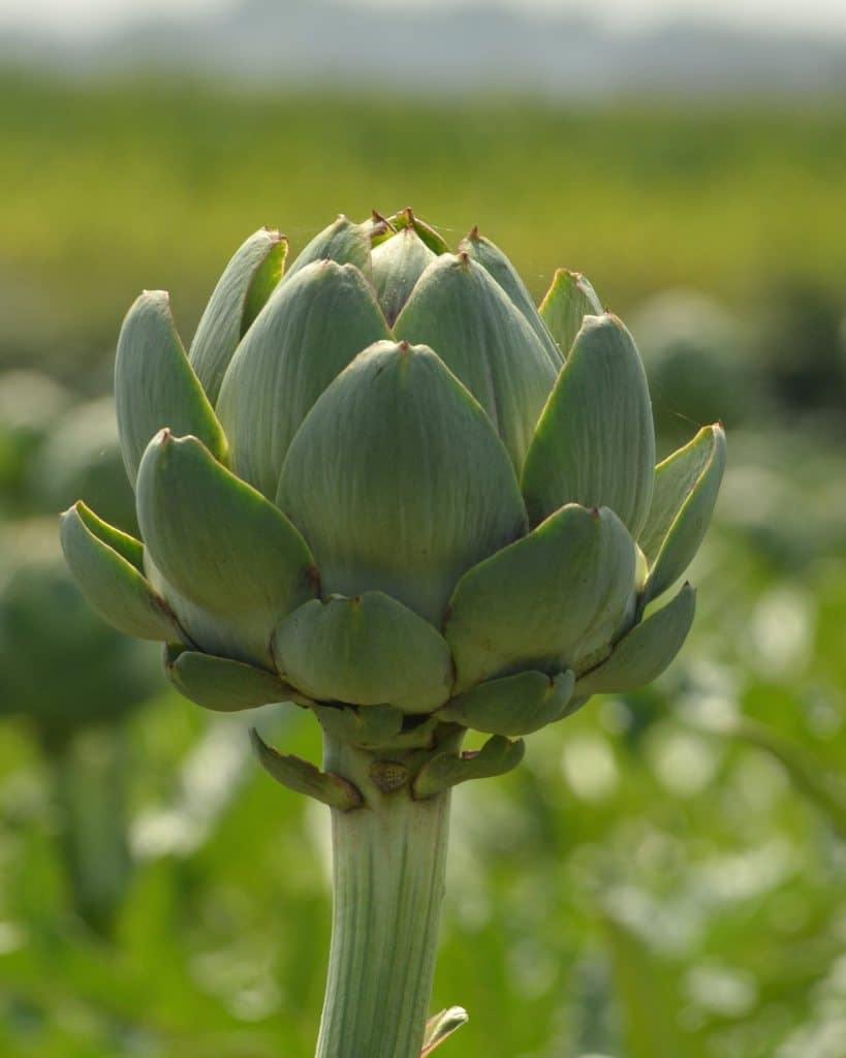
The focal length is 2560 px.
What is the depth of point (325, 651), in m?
0.417
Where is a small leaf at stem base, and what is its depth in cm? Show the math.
Position in the image: (306, 777)
Edge pixels: (250, 738), (358, 805)
Apparent size = √((358 - 250)² + (805 - 738)²) = 127 px
Physical size ≈ 2.2 cm
Depth = focal length × physical size / apparent size = 2560 × 2.2 / 127 = 44.3 cm
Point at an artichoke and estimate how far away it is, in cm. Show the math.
Position in the image: (395, 501)
Edge pixels: (120, 433), (685, 565)
Apparent size = √((685 - 120)² + (565 - 433)²) = 580 px
Physical size ≈ 9.6 cm
Depth = focal length × physical size / apparent size = 2560 × 9.6 / 580 = 42.4 cm
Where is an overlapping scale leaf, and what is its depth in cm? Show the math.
Position in the image: (400, 479)
Edge pixels: (372, 346), (436, 625)
Apparent size = √((436 - 372)² + (625 - 346)²) = 286 px
Physical size ≈ 4.6 cm
Depth = focal length × physical size / apparent size = 2560 × 4.6 / 286 = 41.2 cm
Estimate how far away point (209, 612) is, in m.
0.430
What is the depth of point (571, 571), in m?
0.417
